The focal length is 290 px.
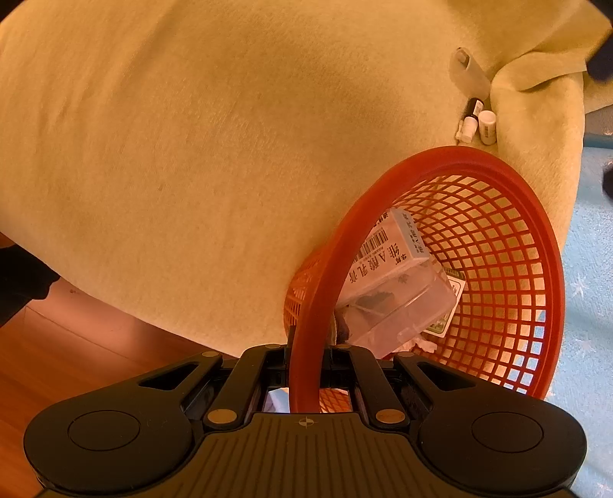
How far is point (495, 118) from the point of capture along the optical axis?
294 millimetres

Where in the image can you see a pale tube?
(469, 71)

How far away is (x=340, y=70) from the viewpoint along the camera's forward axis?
0.840 feet

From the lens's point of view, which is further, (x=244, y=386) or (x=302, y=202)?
(x=302, y=202)

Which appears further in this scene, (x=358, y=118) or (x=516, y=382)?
(x=358, y=118)

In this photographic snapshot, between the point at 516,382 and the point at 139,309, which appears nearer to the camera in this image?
the point at 516,382

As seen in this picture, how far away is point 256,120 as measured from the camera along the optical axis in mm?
241

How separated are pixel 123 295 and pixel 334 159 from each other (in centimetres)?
25.3

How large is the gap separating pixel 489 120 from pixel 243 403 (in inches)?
16.32

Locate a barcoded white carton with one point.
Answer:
(383, 251)

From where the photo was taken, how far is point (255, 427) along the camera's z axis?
0.051 meters

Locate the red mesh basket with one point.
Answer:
(498, 172)

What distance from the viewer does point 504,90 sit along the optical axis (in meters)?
0.292

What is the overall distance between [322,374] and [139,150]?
24.0cm

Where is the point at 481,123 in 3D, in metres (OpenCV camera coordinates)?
(0.228, -0.190, 0.294)

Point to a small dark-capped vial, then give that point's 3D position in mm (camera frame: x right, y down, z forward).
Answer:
(472,115), at (212, -197, 291)

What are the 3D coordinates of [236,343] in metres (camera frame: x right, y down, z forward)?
(-0.075, 0.079, 0.274)

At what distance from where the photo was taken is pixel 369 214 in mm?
97

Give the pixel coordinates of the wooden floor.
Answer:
(58, 364)

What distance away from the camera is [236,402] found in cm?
6.1

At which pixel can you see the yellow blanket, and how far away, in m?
(192,153), 0.227 m

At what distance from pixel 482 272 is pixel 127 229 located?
30.9cm

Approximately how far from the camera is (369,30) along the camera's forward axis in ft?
0.814
